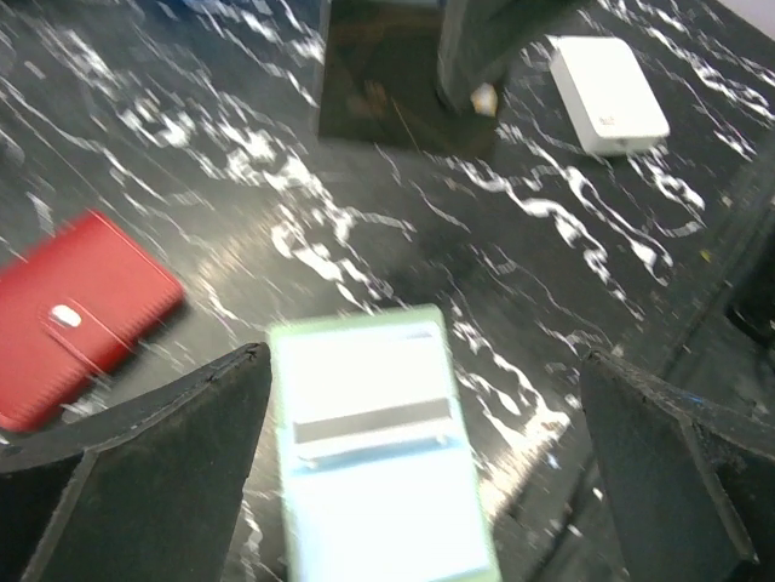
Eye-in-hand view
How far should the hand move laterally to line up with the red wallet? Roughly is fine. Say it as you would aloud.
nineteen centimetres left
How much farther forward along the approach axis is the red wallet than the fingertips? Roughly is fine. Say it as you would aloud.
seven centimetres
